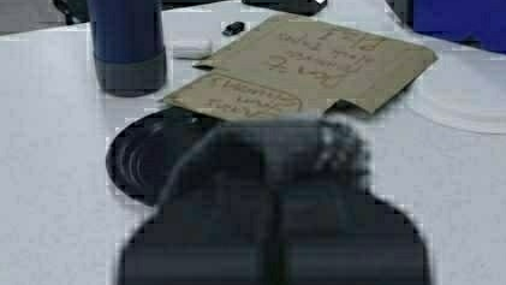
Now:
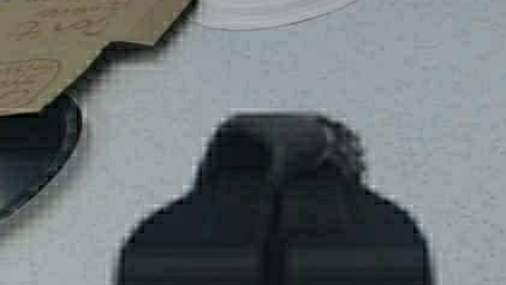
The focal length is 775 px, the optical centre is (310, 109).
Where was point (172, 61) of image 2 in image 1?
[382, 130]
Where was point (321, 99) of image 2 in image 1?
[486, 203]
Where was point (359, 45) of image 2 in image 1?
out of view
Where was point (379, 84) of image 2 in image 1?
out of view
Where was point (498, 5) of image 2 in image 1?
out of view
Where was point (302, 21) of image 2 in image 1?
[486, 134]
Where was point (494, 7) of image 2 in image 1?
out of view
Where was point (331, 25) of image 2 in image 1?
out of view
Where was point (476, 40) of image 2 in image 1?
out of view
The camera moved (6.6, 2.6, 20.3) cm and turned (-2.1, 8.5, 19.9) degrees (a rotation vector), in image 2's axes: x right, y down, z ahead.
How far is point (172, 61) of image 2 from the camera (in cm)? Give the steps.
Same point in image 1: (382, 130)
Lens distortion: small
Corrected for the turn = (382, 130) rotated by (2.1, -8.5, -19.9) degrees = (267, 96)
Shift in x = 267 - 172 = 95 px
Pixels from centre = 267 - 310 = -43 px
Depth = (focal length * move right - pixels from centre * move ahead) / shift = (775 * 6.6 - (-43) * 20.3) / 95 = (5115 - (-872.9)) / 95 = 5987.9 / 95 = 63.0 cm
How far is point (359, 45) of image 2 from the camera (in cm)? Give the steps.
Same point in image 1: out of view, so can't triangulate
Estimated depth: about 59.1 cm
